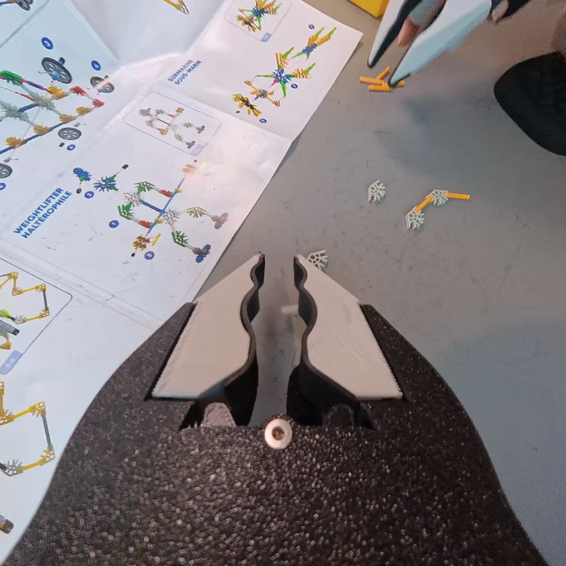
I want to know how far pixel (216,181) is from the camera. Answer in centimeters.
20 cm
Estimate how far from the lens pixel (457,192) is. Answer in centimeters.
22 cm
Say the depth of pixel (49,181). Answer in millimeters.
183 mm
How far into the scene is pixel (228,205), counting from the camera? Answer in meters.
0.19 m
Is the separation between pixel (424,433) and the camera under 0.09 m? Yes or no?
yes
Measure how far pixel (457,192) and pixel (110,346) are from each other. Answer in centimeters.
31 cm
